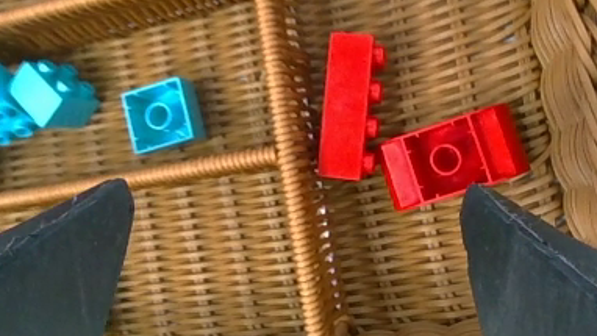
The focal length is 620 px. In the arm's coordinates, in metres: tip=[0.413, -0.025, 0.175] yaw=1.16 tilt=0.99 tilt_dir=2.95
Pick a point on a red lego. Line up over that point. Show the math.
Red lego: pixel (357, 55)
Going straight down, the gripper lands at: (396, 185)
Error right in the image ≈ -0.015 m
Error up in the image ≈ 0.056 m
Image right, in the arm's axes = (cos(yaw), sin(yaw)) = (cos(1.16), sin(1.16)) = (0.399, 0.917)
Image up, in the arm's axes = (-sin(yaw), cos(yaw)) = (-0.917, 0.399)
Move = error right × image right + error up × image up = -0.015 × (0.399, 0.917) + 0.056 × (-0.917, 0.399) = (-0.057, 0.009) m
Target = tip + move = (0.413, -0.025) + (-0.057, 0.009) = (0.356, -0.016) m
Length of the move = √((-0.057)² + 0.009²) = 0.058 m
Already lined up (within 0.02 m)? 0.058 ≥ 0.02, so no
